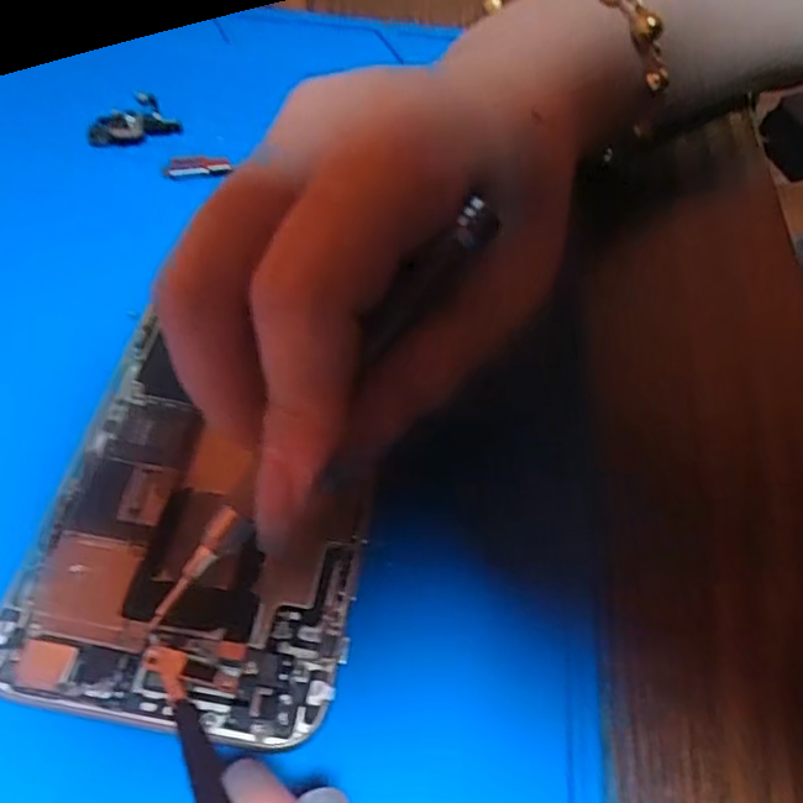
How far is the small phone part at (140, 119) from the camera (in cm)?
22.3
